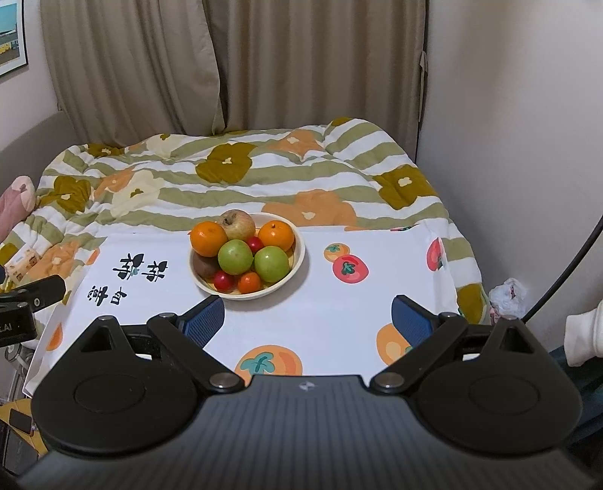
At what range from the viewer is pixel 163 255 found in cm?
49.9

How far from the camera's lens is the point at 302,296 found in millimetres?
429

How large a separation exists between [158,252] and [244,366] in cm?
30.2

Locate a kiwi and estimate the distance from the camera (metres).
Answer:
[205, 266], 0.429 metres

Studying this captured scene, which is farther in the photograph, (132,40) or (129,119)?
(129,119)

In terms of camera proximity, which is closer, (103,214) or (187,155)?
(103,214)

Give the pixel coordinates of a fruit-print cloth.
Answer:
(339, 313)

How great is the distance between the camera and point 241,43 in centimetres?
109.6

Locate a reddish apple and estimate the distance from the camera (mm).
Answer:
(237,224), 460 mm

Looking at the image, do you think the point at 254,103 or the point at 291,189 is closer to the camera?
the point at 291,189

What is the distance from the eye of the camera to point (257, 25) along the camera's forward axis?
106.0cm

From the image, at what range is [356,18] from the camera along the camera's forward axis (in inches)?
41.15

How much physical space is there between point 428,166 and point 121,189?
1490mm

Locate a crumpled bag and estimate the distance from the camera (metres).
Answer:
(507, 296), 0.682 metres

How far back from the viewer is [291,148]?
1.176 metres

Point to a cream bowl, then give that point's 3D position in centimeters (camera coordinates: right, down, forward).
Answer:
[298, 260], at (-1.1, 4.3, 43.7)

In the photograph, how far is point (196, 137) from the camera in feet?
4.100

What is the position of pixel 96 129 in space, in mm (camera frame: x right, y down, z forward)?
(-1315, -650, 1315)

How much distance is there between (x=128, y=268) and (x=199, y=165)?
73.7cm

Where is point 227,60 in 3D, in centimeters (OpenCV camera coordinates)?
(-37.6, -82.9, 113.1)

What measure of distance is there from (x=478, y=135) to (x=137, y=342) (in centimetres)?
113.8

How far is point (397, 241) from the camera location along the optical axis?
1.678ft

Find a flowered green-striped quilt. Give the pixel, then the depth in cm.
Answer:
(245, 170), 102.6 cm
